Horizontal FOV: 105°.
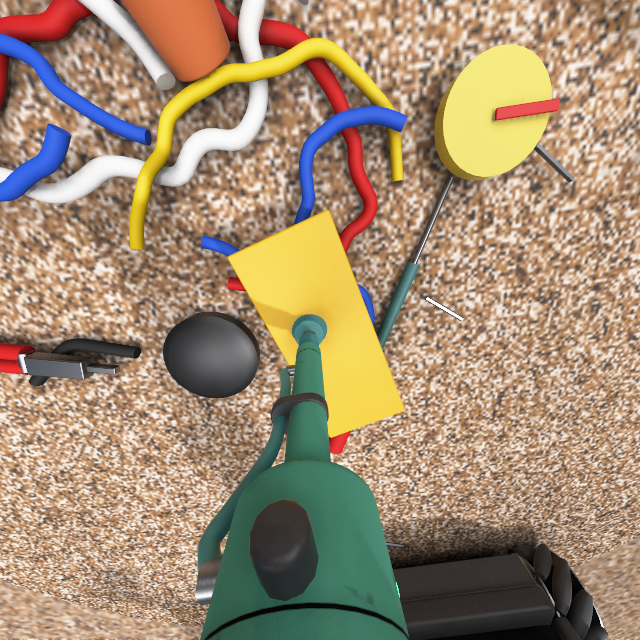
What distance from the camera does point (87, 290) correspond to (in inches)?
12.19

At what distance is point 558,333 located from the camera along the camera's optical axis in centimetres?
35.3

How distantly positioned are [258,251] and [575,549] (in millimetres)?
878

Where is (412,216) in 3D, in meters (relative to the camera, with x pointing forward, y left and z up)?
(0.294, -0.111, 0.124)

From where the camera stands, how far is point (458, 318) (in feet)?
1.05

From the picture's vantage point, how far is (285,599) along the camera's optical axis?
4.3 cm

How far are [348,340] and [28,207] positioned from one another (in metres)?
0.39

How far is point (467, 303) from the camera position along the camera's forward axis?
0.33m

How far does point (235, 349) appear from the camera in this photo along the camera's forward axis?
315 mm

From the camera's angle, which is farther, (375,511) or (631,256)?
(631,256)

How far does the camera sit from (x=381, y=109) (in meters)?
0.23

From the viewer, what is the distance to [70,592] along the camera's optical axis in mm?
516

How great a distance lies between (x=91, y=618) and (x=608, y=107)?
49.42 inches

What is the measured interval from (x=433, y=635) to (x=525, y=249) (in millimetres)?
625

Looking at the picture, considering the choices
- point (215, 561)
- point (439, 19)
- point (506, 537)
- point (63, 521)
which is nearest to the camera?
point (215, 561)

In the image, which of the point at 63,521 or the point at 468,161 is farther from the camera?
the point at 63,521

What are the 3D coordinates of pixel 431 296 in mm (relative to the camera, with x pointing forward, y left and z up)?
(328, -149, 32)

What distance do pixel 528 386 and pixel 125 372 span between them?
0.60 meters

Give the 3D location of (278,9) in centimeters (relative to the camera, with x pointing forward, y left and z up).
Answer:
(23.0, 3.9, 29.2)

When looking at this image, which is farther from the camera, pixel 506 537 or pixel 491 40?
pixel 506 537

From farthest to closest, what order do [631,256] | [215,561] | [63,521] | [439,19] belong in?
[63,521], [631,256], [439,19], [215,561]

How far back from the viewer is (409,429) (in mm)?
402

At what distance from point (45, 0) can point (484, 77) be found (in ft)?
1.33
